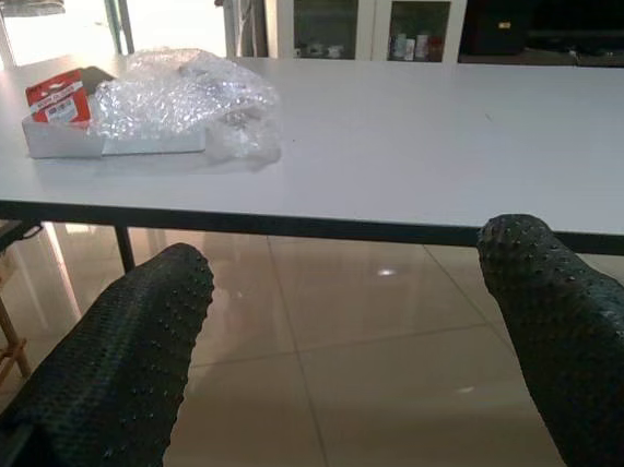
Operator: Does the spot at pixel (83, 152) or the spot at pixel (343, 458) sit farther from the camera? Return JSON.
Robot: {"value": "spot at pixel (343, 458)"}
Operator: Any idea how far the spot at pixel (207, 172) is from the spot at pixel (343, 458)? Use centimeters. Return JSON.
Robot: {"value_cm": 73.0}
Operator: What's the camera's distance to the spot at pixel (563, 391)? Use centimeters. Return JSON.
Robot: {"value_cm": 7.1}
Operator: Quick one: depth of the spot at pixel (546, 361)? Use centimeters. Return JSON.
Robot: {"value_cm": 7.5}
Operator: How far is the spot at pixel (83, 152) to the spot at pixel (546, 361)? Use centimeters. Return JSON.
Robot: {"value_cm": 38.0}
